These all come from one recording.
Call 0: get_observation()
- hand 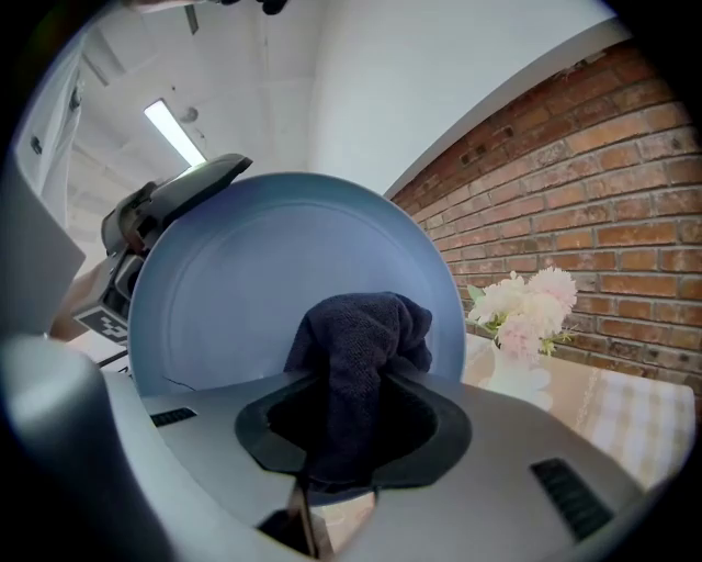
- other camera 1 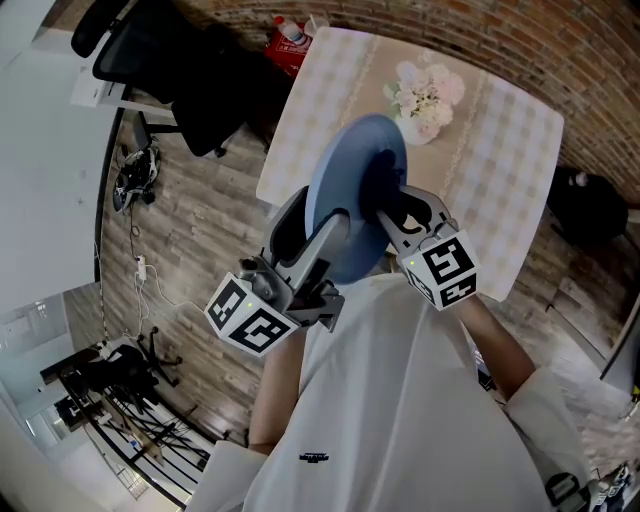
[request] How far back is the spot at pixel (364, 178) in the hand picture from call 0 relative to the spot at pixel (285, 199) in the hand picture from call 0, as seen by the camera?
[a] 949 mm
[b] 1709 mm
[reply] a
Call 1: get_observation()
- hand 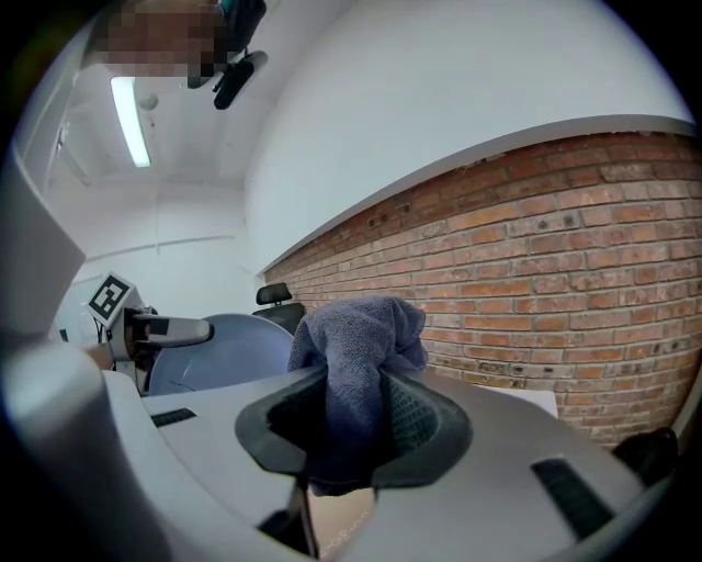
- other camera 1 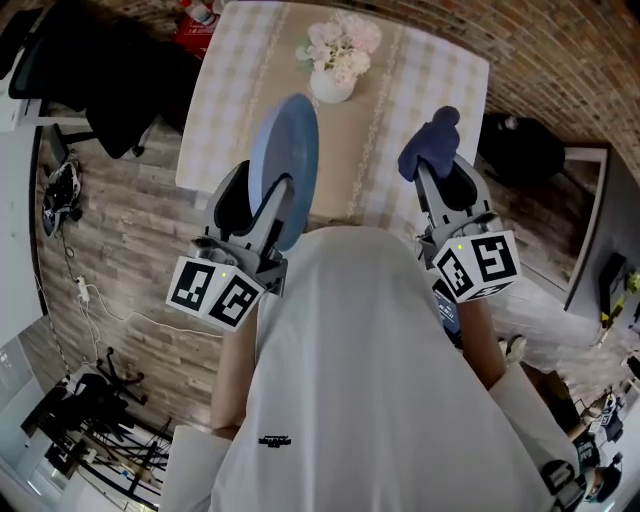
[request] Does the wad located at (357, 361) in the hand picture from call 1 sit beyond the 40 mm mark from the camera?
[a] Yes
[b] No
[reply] a
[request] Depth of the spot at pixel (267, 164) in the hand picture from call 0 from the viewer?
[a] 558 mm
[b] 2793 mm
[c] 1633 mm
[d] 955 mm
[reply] b
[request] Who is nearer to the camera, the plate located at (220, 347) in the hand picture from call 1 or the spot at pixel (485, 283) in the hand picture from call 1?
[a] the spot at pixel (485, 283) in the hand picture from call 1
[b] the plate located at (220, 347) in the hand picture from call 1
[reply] b
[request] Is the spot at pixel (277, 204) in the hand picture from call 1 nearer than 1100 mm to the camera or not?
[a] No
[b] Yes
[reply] a
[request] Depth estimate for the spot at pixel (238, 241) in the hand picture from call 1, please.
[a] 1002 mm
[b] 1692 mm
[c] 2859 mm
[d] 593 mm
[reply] c
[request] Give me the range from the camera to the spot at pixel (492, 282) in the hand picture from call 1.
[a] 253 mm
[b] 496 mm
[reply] b
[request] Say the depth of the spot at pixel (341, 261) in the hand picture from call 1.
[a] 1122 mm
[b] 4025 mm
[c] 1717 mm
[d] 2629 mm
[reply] a
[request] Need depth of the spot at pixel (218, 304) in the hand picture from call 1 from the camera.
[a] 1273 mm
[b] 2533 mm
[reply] b
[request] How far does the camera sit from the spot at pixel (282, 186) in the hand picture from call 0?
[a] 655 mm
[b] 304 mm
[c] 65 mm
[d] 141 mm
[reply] d
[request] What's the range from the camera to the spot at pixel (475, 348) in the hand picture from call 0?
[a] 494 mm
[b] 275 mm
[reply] a
